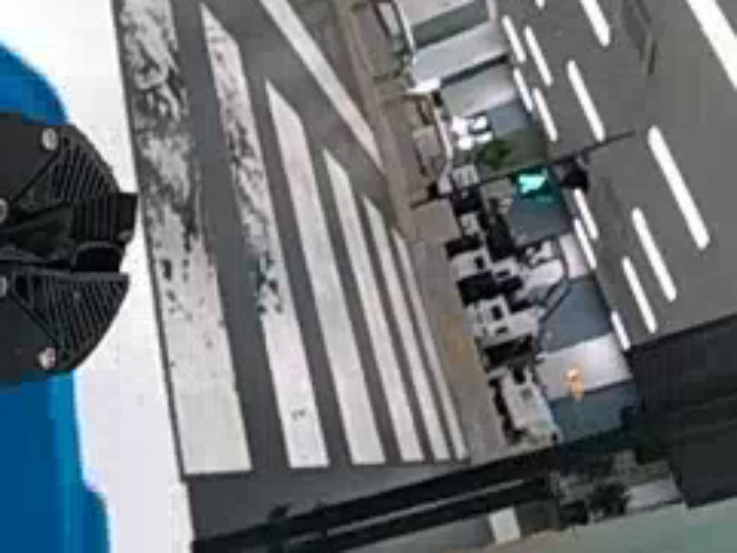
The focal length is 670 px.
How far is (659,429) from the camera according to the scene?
132.9cm

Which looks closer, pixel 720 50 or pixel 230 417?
pixel 230 417

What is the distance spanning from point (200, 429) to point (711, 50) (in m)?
4.32

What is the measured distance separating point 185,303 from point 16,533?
1.92 m

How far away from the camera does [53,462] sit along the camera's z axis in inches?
10.44

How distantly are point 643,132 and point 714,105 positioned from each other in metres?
1.75

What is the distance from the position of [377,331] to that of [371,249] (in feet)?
3.10

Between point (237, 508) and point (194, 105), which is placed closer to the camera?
point (237, 508)

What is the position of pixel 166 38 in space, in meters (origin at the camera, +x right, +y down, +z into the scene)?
(-0.835, -0.983, 2.647)

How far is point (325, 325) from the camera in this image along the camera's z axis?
3.44 meters

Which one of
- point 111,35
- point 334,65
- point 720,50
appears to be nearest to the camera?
point 111,35

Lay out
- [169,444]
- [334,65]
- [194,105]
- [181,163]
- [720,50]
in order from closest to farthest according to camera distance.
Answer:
1. [169,444]
2. [181,163]
3. [194,105]
4. [720,50]
5. [334,65]

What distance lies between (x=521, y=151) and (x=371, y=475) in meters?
6.38

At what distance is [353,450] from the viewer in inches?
127.17

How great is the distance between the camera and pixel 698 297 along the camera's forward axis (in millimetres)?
7044

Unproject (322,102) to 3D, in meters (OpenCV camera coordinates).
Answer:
(-0.378, -1.402, 5.262)

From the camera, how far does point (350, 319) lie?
12.972 ft

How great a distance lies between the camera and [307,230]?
370.0cm

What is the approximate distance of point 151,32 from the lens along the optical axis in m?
2.51

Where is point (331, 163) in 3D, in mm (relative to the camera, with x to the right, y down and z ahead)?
(-279, -834, 4847)

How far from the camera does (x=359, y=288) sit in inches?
174.06

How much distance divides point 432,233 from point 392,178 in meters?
0.73

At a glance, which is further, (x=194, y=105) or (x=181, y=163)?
(x=194, y=105)
